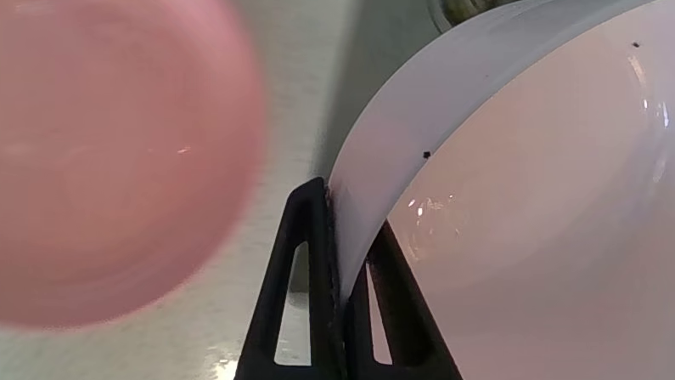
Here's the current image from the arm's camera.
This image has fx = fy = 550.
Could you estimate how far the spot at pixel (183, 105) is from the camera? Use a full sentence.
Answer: From the lens, the spot at pixel (183, 105) is about 28.8 cm away.
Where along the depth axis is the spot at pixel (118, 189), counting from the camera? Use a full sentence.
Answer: The depth of the spot at pixel (118, 189) is 28.6 cm.
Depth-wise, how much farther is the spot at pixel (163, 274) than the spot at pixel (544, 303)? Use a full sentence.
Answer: Relative to the camera, the spot at pixel (163, 274) is deeper than the spot at pixel (544, 303) by 8.8 cm.
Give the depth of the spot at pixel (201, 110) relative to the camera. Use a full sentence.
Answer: Measured from the camera, the spot at pixel (201, 110) is 29.2 cm away.
